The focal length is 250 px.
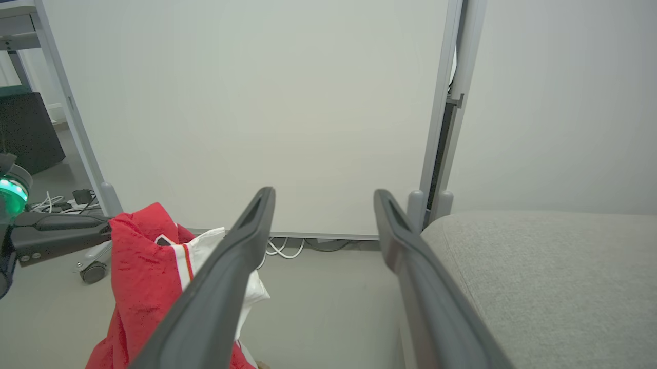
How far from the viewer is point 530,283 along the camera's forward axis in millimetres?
264

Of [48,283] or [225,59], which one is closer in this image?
[225,59]

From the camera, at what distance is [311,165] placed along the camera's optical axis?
696mm

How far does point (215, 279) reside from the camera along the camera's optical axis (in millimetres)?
67

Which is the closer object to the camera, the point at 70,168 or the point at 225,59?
the point at 225,59

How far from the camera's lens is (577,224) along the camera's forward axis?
355 millimetres

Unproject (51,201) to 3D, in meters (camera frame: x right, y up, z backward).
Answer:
(-1.219, -0.082, -1.056)

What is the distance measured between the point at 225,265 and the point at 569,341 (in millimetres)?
300

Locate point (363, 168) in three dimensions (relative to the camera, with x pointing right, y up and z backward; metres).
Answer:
(0.104, 0.041, -0.688)

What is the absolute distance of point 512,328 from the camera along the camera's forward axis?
0.231 meters

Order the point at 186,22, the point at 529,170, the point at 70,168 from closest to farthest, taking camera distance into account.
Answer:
the point at 186,22
the point at 529,170
the point at 70,168

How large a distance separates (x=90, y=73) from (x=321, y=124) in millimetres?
624

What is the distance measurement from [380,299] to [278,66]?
648mm

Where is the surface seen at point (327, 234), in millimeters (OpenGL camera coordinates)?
(6, -165, -797)

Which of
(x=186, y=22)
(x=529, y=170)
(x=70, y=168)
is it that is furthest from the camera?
(x=70, y=168)

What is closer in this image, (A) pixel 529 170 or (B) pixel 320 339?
(B) pixel 320 339

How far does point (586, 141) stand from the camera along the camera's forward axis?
1.952 ft

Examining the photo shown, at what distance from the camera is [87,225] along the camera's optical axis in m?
0.197

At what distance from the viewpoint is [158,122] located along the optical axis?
2.217ft

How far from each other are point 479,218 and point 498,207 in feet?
1.292

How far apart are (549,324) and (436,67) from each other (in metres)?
0.526

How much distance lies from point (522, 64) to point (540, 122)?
151mm

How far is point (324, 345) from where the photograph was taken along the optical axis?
22.18 inches
